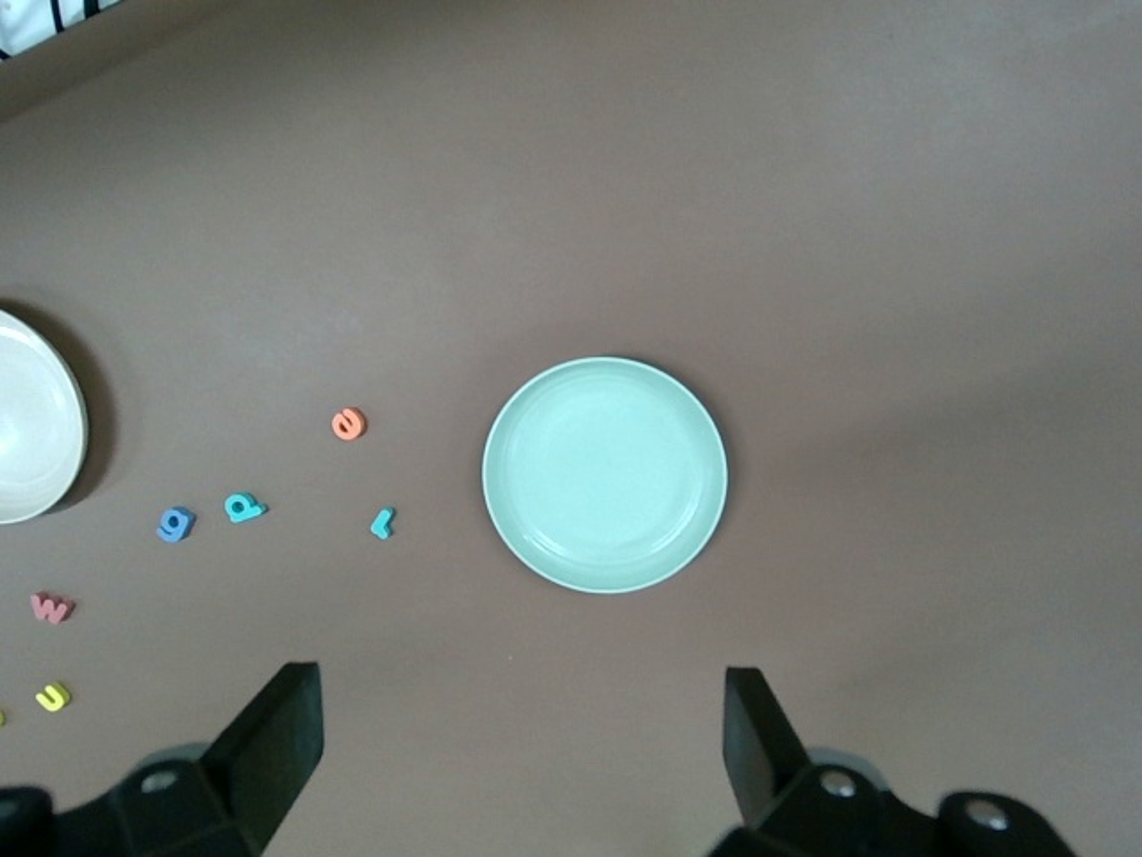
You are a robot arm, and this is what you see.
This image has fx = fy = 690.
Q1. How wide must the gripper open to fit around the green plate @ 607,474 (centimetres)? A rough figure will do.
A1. 20cm

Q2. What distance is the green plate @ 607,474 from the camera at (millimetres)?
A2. 584mm

